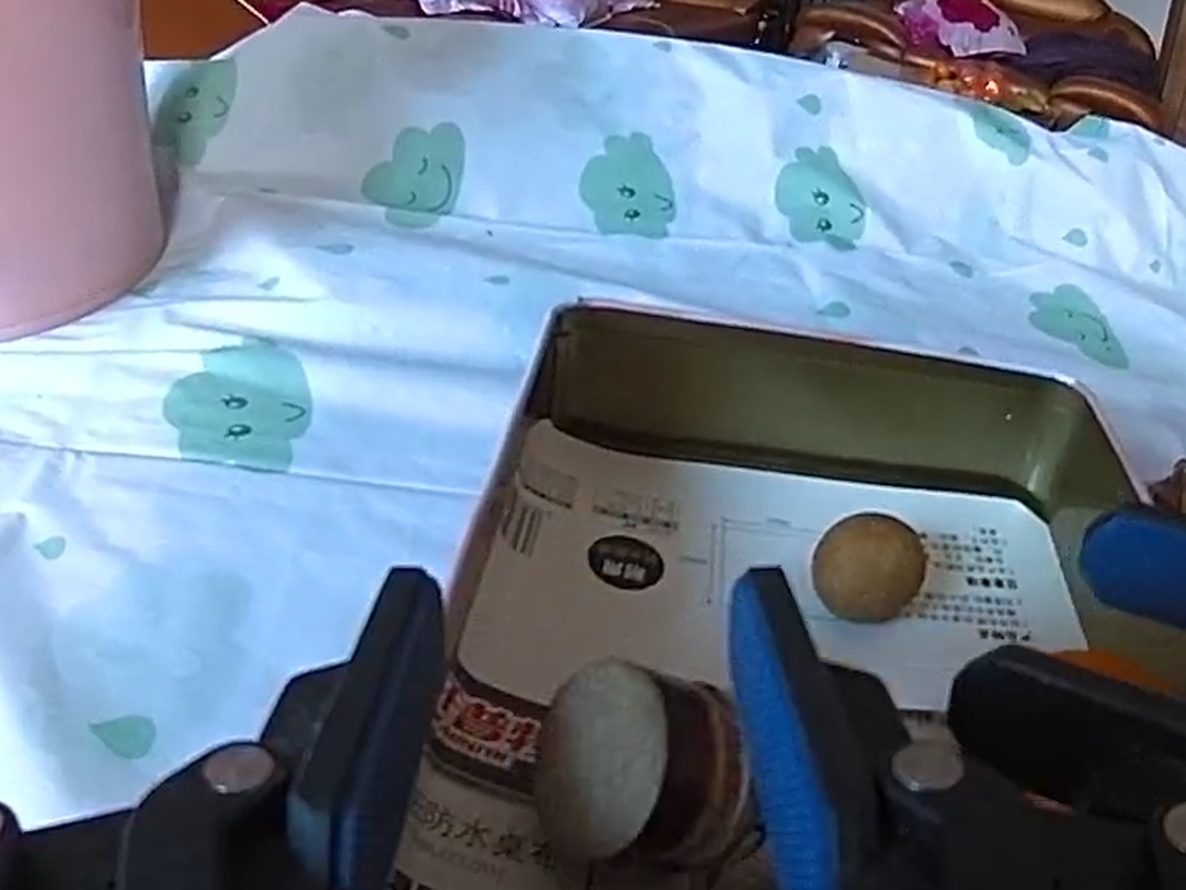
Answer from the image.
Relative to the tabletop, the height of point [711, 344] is 3.5 cm.
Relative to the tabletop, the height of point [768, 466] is 0.0 cm.
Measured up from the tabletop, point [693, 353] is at 3.2 cm.
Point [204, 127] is 2.5 cm above the tabletop.
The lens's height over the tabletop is 15.2 cm.
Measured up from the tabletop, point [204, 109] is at 3.3 cm.
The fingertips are 5.5 cm off the tabletop.
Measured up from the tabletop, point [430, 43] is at 5.8 cm.
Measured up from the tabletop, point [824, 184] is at 1.9 cm.
